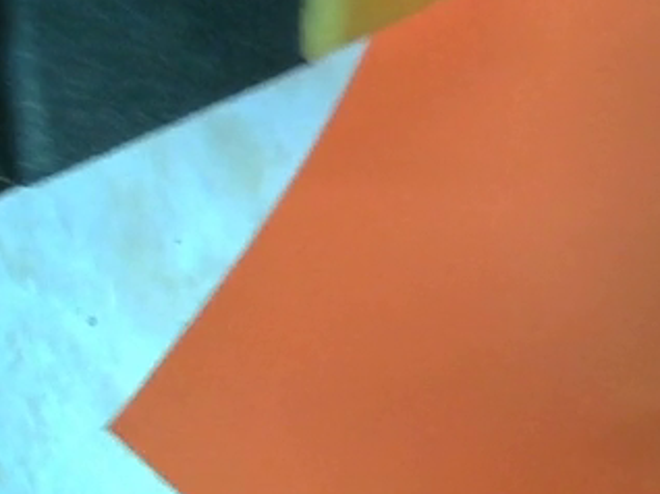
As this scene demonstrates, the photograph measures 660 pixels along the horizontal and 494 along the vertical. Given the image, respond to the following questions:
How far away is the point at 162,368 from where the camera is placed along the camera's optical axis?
0.21 metres

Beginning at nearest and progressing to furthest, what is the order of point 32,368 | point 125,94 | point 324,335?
point 125,94
point 324,335
point 32,368

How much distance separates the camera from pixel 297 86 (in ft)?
0.50

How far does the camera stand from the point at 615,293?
0.355 ft

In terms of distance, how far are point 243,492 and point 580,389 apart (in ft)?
0.32

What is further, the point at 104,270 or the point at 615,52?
the point at 104,270

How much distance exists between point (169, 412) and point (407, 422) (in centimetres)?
8.5

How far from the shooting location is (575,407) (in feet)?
0.38

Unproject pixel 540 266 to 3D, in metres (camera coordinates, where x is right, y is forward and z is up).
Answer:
(0.031, 0.117, -0.003)

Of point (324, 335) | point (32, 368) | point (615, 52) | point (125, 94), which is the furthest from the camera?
point (32, 368)

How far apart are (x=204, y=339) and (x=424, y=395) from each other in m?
0.07

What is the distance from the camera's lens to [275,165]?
0.531 feet

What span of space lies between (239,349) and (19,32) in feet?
0.36

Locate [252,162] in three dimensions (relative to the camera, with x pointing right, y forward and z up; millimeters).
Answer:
(-16, 167, 17)

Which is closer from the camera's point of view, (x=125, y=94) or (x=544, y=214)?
(x=125, y=94)

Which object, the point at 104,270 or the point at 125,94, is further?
the point at 104,270

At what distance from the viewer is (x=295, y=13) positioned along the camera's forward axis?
0.270 ft

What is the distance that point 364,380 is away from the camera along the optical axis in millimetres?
149

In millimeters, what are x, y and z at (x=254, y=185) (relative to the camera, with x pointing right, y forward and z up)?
(-15, 167, 12)

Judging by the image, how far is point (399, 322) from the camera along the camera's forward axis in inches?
5.53

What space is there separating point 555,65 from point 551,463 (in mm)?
58

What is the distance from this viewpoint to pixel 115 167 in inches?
8.37
